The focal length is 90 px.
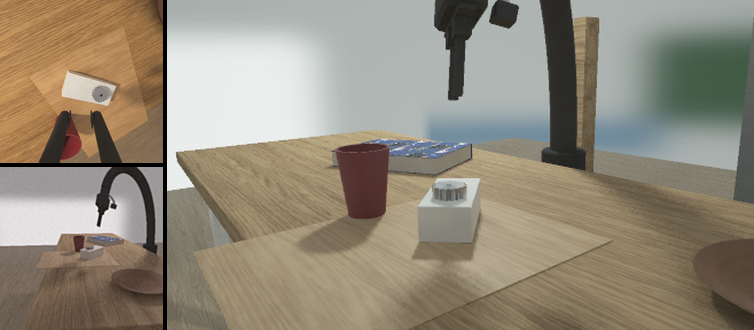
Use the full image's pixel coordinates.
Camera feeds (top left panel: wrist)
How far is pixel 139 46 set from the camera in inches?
10.81

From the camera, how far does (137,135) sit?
69.08 inches

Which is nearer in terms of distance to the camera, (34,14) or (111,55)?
(34,14)

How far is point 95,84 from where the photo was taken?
0.23 m

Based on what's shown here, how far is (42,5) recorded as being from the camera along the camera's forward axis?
195 millimetres

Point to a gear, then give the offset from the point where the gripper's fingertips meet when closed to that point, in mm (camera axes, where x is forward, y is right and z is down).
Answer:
[100, 94], offset (111, 46, -10)

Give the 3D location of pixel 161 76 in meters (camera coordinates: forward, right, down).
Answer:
(0.327, 0.285, -0.018)

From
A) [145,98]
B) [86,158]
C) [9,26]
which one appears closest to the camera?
[9,26]

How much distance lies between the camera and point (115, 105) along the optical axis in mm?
313

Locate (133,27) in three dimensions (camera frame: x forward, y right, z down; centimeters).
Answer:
(25.5, 14.5, -14.9)

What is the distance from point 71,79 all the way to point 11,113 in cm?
18.8

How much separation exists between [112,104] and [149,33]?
24.3 cm

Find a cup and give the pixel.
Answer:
[71, 142]

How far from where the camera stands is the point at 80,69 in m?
0.25

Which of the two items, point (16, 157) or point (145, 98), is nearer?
point (16, 157)

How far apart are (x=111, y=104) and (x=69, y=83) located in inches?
6.94

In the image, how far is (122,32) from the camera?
25.0 centimetres

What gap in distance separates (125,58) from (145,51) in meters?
0.07

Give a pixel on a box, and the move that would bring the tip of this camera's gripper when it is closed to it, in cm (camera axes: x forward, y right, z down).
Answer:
(84,87), offset (11.3, 0.9, -2.6)

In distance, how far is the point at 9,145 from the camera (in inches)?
10.44
